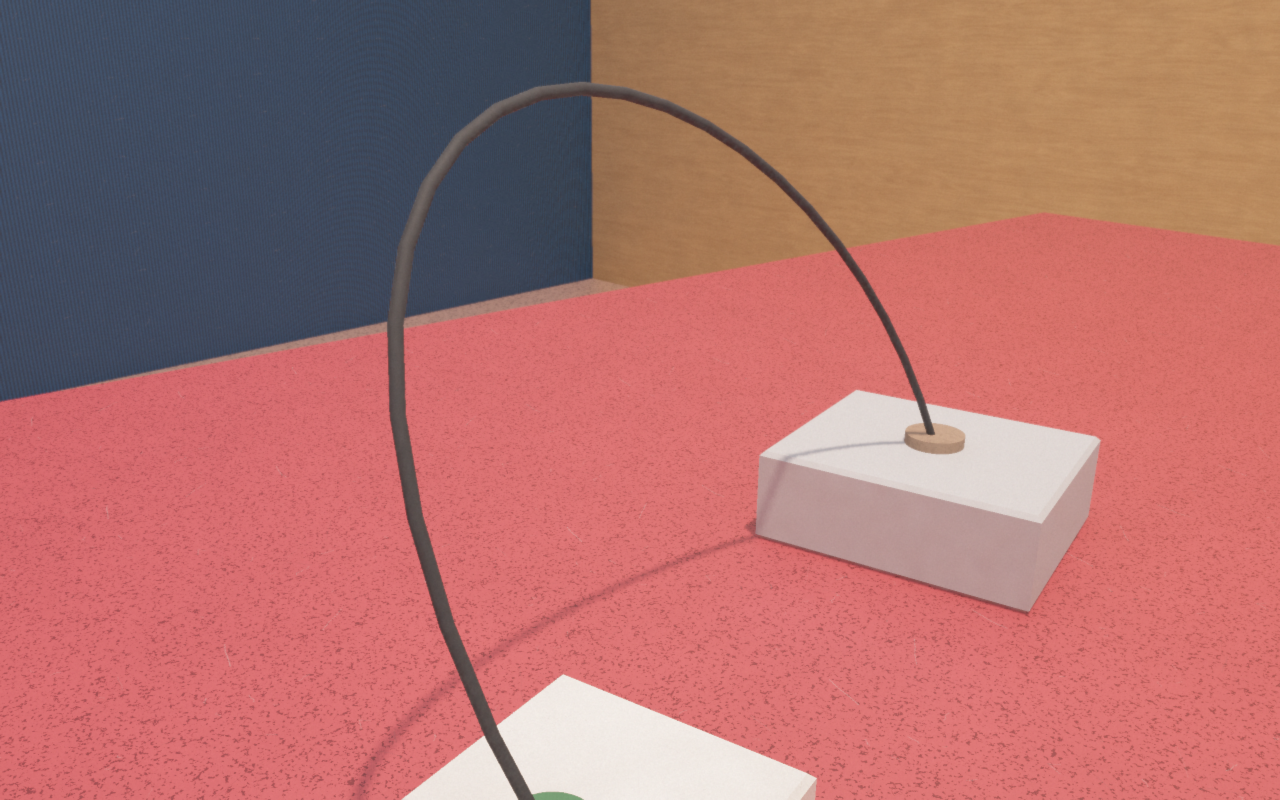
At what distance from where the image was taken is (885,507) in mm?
432

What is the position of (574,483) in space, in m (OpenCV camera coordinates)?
(-0.032, 0.041, 0.527)

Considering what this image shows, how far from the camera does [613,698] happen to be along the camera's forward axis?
0.31m

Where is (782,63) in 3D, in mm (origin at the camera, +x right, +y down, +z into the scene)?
(443, -1045, 3302)

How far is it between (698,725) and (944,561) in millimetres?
136

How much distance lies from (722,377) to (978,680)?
1.134ft

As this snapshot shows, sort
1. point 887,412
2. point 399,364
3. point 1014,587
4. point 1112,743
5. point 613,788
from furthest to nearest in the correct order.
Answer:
1. point 887,412
2. point 1014,587
3. point 1112,743
4. point 613,788
5. point 399,364

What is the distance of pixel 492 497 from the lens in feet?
1.68

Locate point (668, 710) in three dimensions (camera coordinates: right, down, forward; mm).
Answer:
(9, 103, 352)

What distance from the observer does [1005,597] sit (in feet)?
1.36

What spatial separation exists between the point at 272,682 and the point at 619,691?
0.12 metres

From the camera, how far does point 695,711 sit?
1.153 ft

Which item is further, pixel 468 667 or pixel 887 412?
pixel 887 412

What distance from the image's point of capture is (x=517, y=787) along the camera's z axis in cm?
24.9

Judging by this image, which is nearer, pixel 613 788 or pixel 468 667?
pixel 468 667

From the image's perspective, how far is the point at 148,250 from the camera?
2.90 meters

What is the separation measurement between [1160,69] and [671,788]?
2748 mm

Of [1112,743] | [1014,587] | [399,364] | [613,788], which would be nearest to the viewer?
[399,364]

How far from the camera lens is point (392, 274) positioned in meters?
3.47

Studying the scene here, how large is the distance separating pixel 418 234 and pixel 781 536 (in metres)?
0.27

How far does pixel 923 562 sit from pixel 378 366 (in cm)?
41.0

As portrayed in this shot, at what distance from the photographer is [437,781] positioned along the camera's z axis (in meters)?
0.28
